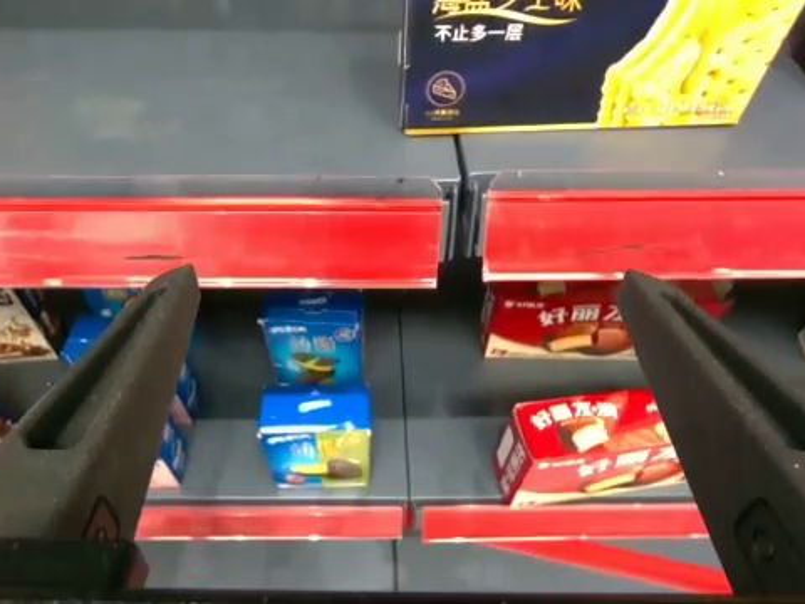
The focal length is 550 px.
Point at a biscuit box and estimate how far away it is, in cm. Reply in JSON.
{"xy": [515, 64], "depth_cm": 23.0}
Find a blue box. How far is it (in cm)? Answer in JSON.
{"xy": [314, 319], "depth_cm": 54.2}
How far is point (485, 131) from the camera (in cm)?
25.4
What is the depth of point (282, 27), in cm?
32.8
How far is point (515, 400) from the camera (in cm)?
62.7
